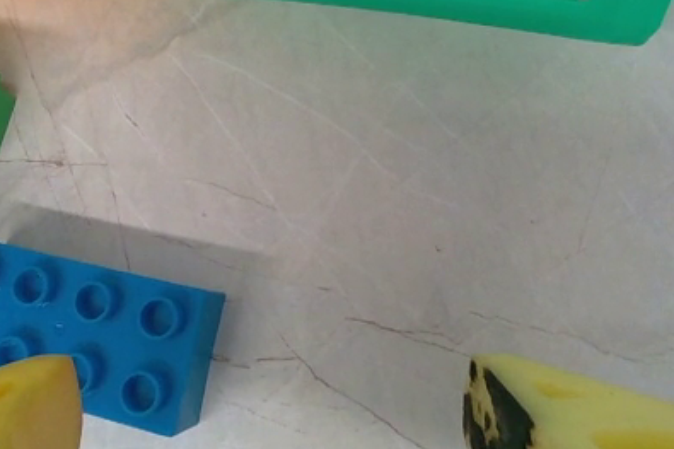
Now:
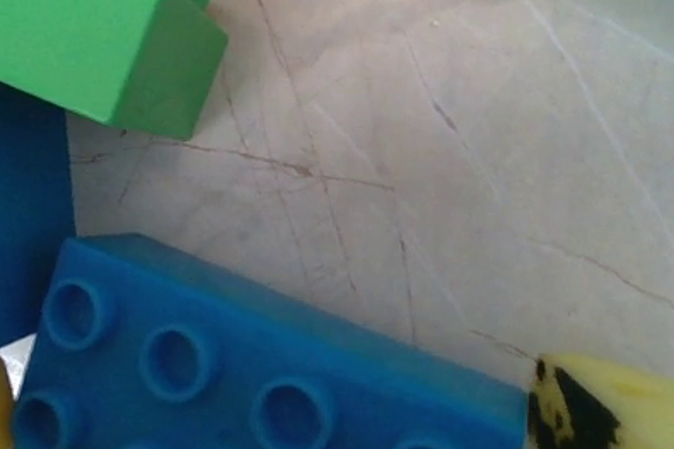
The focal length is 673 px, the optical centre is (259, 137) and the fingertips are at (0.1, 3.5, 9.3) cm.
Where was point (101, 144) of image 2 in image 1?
out of view
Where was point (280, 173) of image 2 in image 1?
[47, 167]
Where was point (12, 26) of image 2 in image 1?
out of view
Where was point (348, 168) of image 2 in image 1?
[83, 157]
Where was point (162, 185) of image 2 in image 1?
out of view
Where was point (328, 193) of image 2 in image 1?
[73, 173]
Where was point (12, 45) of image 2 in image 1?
out of view
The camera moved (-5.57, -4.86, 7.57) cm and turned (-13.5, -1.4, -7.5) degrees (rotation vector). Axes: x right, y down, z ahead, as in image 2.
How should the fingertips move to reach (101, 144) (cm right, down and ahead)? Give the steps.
Same point in image 1: out of view, so can't triangulate
Estimated depth ≈ 11.5 cm
Right of the camera = (x − centre x) × depth ÷ focal length = (101 − 259) × 11.5 ÷ 673 = -2.7 cm
Down from the camera = (y − centre y) × depth ÷ focal length = (144 − 137) × 11.5 ÷ 673 = 0.1 cm
Offset = (right, down, depth) − fingertips = (-2.7, 0.1, 11.5) − (0.1, 3.5, 9.3) = (-2.8, -3.4, 2.2) cm
Between the fingers? no
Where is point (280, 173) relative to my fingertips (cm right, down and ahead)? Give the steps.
Same point in image 1: (47, 167)
Lens distortion: small
With the camera's turn undone = (47, 167) rotated by (13.5, 1.4, 7.5) degrees = (69, -20)
Shift in x = 69 − 280 = -211 px
Pixels from centre = 69 − 259 = -190 px
Depth = (focal length × move right − pixels from centre × move ahead) ÷ shift = (673 × (-5.57) − (-190) × 7.57) ÷ (-211) = (-3748.61 − (-1438.3)) ÷ (-211) = -2310.31 ÷ (-211) = 10.9 cm
Right of the camera = (x − centre x) × depth ÷ focal length = (280 − 259) × 10.9 ÷ 673 = 0.3 cm
Down from the camera = (y − centre y) × depth ÷ focal length = (173 − 137) × 10.9 ÷ 673 = 0.6 cm
Offset = (right, down, depth) − fingertips = (0.3, 0.6, 10.9) − (0.1, 3.5, 9.3) = (0.2, -2.9, 1.6) cm
Between the fingers? no
